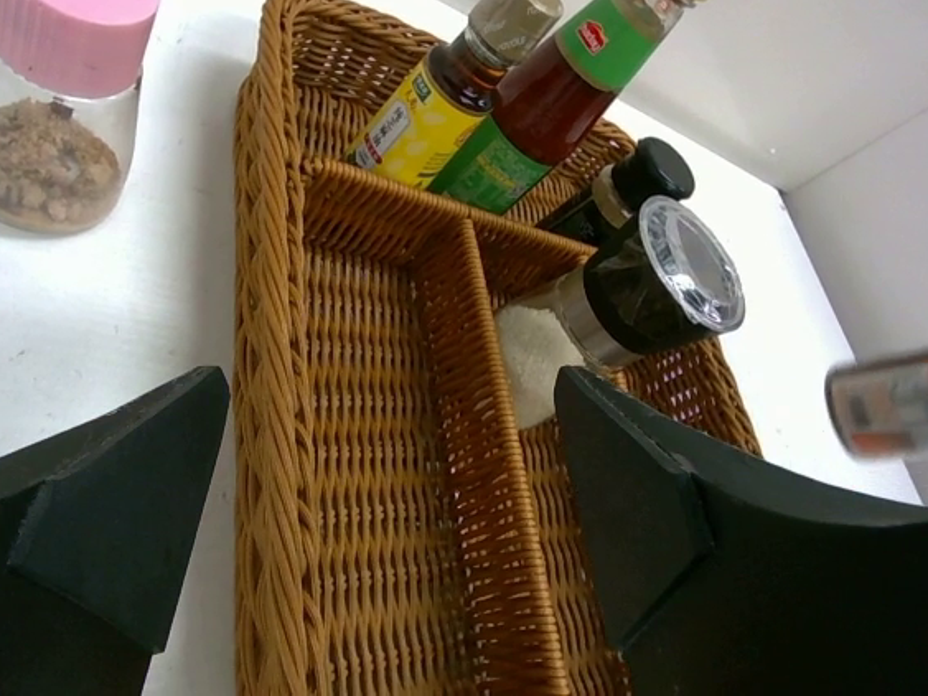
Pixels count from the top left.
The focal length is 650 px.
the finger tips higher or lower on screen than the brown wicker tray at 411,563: higher
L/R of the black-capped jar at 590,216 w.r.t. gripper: right
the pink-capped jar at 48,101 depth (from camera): 0.21 metres
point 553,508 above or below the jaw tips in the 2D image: below
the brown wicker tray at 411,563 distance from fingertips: 0.15 metres
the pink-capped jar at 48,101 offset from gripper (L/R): 0.11 metres to the left
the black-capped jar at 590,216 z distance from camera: 0.37 metres
